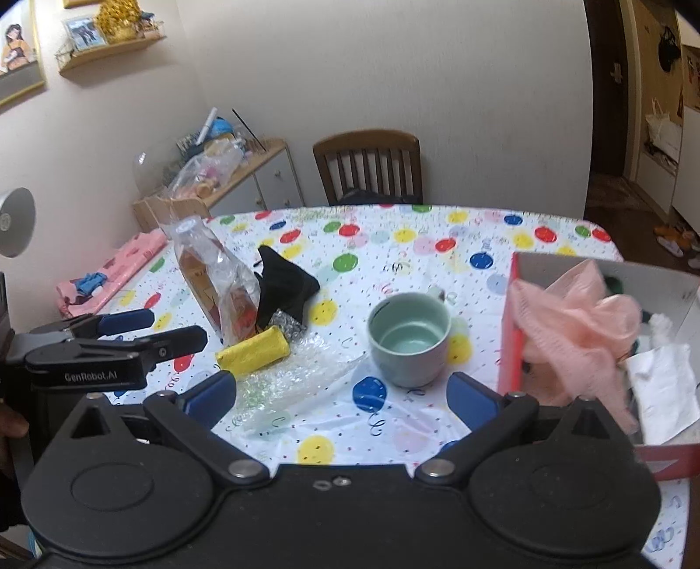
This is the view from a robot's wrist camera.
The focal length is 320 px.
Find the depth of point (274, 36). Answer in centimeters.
Maybe 94.5 cm.
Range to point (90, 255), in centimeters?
Estimated at 78.0 cm.
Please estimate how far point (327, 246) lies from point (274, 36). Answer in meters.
Estimated: 1.016 m.
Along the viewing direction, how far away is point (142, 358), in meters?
Its depth is about 0.166 m.
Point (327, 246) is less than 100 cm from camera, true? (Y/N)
Y
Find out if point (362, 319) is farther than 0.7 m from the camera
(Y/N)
N
